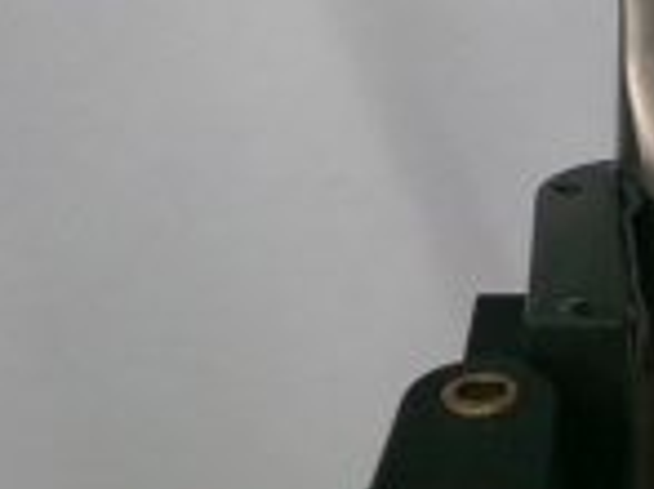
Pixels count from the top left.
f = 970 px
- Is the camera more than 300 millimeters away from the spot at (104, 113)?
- No.
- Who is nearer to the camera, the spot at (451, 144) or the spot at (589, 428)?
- The closer one is the spot at (589, 428).
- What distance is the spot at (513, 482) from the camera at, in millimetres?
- That's 60 millimeters.
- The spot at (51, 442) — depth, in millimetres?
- Depth: 204 millimeters.
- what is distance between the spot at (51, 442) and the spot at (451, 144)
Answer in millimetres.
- About 94 millimeters apart.
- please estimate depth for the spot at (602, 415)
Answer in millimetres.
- 73 millimeters, roughly.
